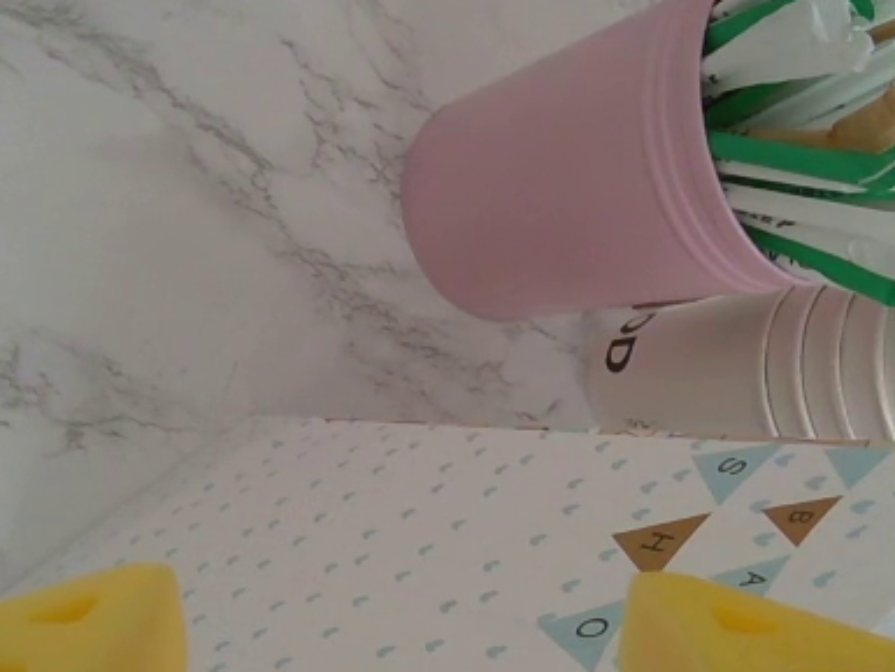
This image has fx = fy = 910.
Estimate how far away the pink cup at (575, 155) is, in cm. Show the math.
True size ≈ 9.8 cm
Endpoints: (550, 56), (614, 306)
Size in pixels = √((614 − 550)² + (306 − 56)²) = 258 px
Distance = focal length × true size ÷ size in pixels = 910 × 9.8 ÷ 258 = 34.6 cm
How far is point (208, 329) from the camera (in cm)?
34.5
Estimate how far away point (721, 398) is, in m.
0.37
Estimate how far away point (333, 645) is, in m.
0.18
